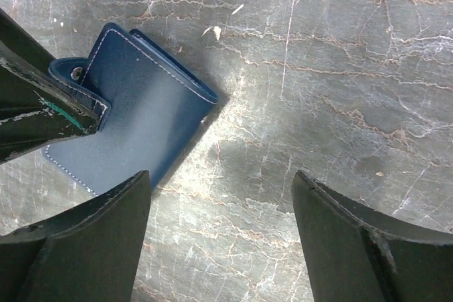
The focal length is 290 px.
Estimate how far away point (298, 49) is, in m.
0.16
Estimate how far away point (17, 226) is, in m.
0.26
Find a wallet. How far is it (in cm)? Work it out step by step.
Pixel: (150, 101)
Edges: (52, 62), (174, 159)
Size in pixels = √((174 − 52)² + (159 − 62)²) = 156 px
True size ≈ 9.4 cm
Distance = focal length × true size / size in pixels = 290 × 9.4 / 156 = 17.5 cm
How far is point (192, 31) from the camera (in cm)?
17.7
